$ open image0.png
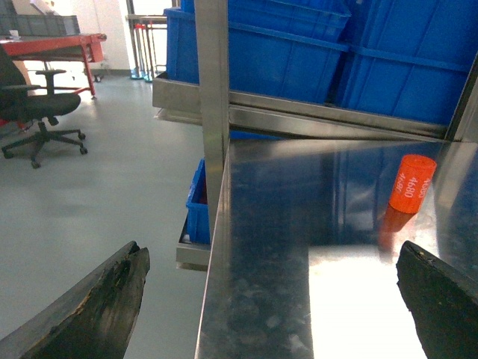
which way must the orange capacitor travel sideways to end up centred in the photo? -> left
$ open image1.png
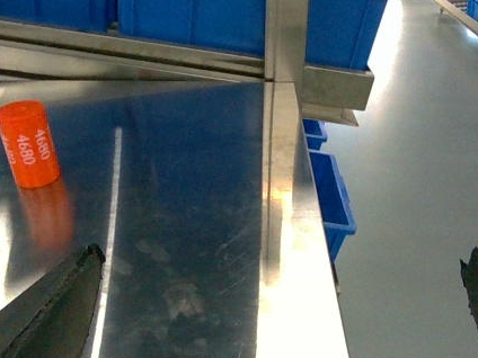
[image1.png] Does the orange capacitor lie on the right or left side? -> left
